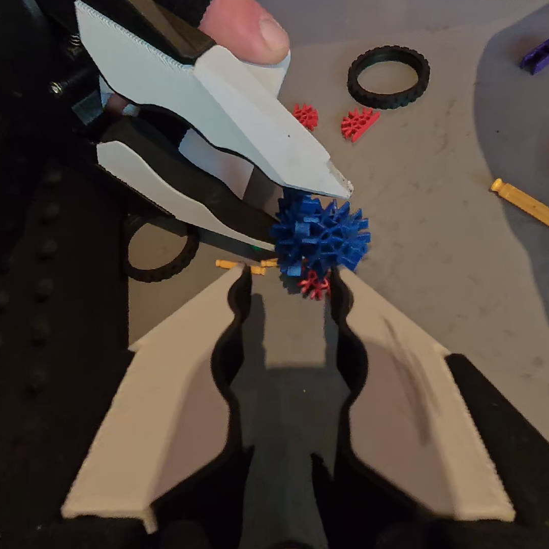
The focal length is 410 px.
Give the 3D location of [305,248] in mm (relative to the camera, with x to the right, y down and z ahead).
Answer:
(13, -9, 159)

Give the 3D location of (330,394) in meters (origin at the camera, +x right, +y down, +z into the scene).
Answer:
(0.024, 0.051, 0.165)

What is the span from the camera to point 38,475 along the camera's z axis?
66 millimetres

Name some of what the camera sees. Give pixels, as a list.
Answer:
- grey table (496,376)

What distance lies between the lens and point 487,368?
0.515ft

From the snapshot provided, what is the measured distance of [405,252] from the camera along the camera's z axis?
0.624 ft

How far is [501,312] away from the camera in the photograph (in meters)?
0.167

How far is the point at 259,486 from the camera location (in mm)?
153

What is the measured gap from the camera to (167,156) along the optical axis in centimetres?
18.2

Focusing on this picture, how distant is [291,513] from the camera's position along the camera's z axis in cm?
14.6

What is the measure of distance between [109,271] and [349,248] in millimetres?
115

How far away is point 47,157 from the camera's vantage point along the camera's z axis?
0.233 meters
